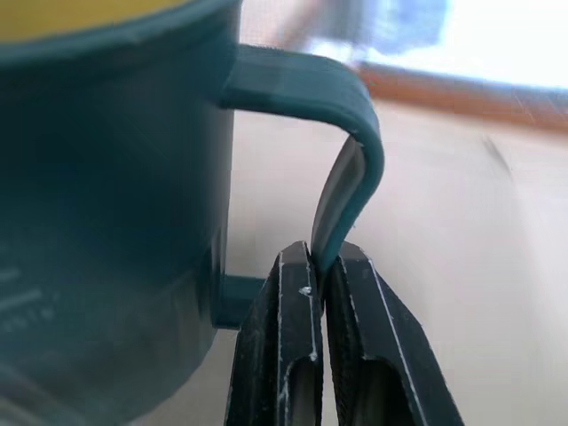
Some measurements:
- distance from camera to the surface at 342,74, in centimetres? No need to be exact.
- 7 centimetres from the camera.
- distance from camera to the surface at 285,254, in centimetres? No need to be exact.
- 8 centimetres from the camera.
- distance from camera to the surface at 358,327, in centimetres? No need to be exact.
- 6 centimetres from the camera.
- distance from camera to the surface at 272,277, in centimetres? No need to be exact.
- 7 centimetres from the camera.
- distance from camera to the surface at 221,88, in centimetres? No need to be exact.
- 6 centimetres from the camera.
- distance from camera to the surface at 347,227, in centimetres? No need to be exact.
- 8 centimetres from the camera.
